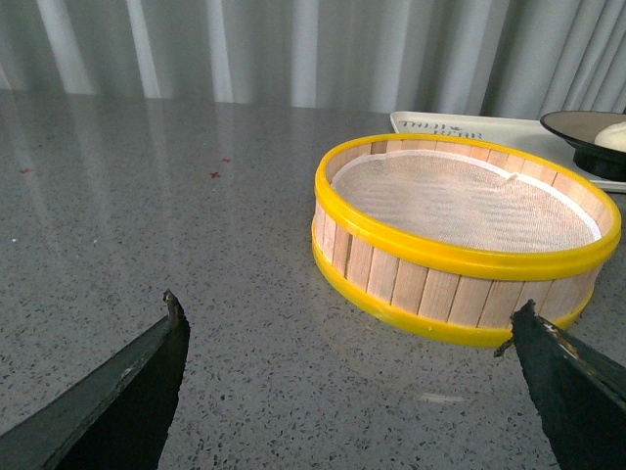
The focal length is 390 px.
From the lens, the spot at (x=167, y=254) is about 31.2 centimeters away.
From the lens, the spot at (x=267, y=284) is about 28.5 centimeters away.
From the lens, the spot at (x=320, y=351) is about 23.3 centimeters away.
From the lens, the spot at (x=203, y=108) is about 72.5 centimeters away.
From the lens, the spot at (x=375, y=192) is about 36.0 centimeters away.
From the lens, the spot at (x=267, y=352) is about 23.1 centimeters away.
